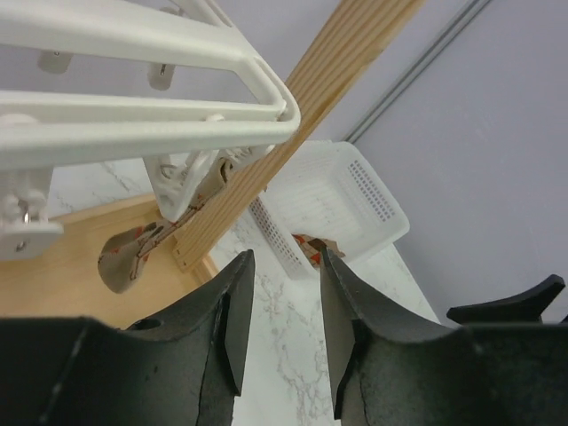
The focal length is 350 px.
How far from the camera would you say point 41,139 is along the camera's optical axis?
0.293 ft

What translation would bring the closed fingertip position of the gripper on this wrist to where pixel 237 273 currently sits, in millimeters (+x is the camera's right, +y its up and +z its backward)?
(-15, -1, 37)

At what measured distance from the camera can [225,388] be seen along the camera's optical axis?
0.087 metres

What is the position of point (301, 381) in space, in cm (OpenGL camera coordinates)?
(2.0, -28.3, -58.5)

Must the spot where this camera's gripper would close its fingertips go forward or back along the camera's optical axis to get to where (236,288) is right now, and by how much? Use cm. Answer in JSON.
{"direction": "back", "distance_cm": 4.7}

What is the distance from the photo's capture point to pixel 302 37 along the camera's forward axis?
623mm

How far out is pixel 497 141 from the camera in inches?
29.56

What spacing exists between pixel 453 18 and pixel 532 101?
24.8cm

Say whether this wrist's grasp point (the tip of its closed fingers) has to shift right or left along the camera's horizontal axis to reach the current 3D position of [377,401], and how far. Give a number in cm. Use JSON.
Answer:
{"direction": "right", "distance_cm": 1.7}

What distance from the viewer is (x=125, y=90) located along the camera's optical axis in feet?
1.809

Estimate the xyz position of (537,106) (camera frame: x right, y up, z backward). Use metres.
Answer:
(0.498, 0.215, -0.689)

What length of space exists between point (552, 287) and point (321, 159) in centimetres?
56.2

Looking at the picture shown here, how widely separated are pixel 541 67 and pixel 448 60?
190 mm

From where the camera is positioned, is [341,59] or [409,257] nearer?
[341,59]

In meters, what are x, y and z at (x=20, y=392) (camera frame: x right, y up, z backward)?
(-0.023, -0.016, -0.030)

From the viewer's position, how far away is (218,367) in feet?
0.258

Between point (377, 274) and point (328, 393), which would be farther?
point (377, 274)

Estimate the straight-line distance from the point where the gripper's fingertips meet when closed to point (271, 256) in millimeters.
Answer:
545

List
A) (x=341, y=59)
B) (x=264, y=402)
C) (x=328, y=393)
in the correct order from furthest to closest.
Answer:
(x=328, y=393) → (x=264, y=402) → (x=341, y=59)

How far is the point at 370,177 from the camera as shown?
0.842 metres

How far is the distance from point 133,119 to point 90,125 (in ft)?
0.056

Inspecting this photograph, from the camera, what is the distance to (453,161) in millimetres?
826

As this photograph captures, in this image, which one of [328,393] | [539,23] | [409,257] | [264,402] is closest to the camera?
[264,402]

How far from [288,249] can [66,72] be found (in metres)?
0.437

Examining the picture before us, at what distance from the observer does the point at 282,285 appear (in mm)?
667

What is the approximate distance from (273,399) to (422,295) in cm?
47.3

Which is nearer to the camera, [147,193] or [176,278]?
[176,278]
